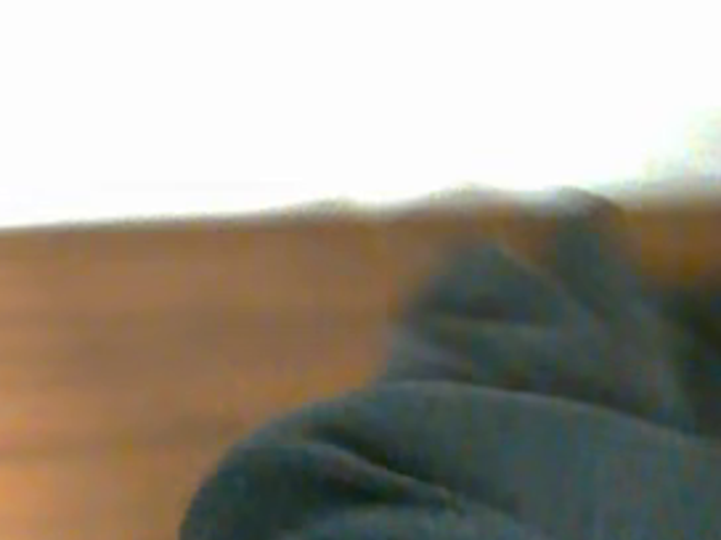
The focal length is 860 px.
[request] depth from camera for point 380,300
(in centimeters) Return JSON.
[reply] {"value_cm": 39.6}
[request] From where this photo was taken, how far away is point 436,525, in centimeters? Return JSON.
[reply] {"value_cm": 30.4}
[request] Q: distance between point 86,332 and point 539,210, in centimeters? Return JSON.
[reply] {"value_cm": 22.5}
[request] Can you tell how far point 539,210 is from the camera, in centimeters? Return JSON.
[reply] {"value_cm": 44.0}
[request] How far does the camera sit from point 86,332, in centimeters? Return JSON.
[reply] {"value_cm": 36.2}
